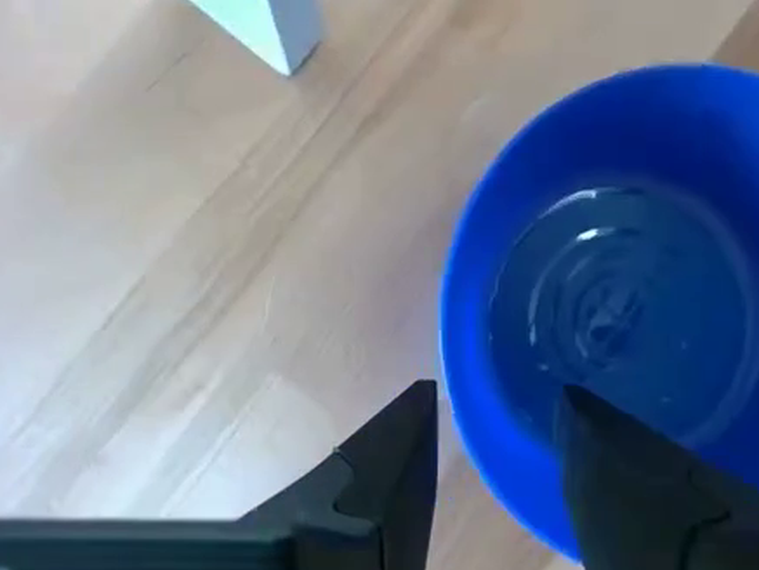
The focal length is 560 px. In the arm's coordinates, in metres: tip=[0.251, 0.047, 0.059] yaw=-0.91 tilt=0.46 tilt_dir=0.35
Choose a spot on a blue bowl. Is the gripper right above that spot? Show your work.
Blue bowl: at (700, 127)
Spot straight below the gripper: (479, 402)
Gap right in the image ≈ 0.059 m
Gap up in the image ≈ 0.071 m
Image right, in the arm's axes = (cos(yaw), sin(yaw)) = (cos(-0.91), sin(-0.91)) = (0.614, -0.790)
Image up, in the arm's axes = (-sin(yaw), cos(yaw)) = (0.790, 0.614)
Move = gap right × image right + gap up × image up = 0.059 × (0.614, -0.790) + 0.071 × (0.790, 0.614) = (0.092, -0.003) m
New position = tip + move = (0.251, 0.047) + (0.092, -0.003) = (0.343, 0.044) m
Length of the move = √(0.092² + (-0.003)²) = 0.092 m
Lined up (within 0.02 m)? 0.092 ≥ 0.02, so no
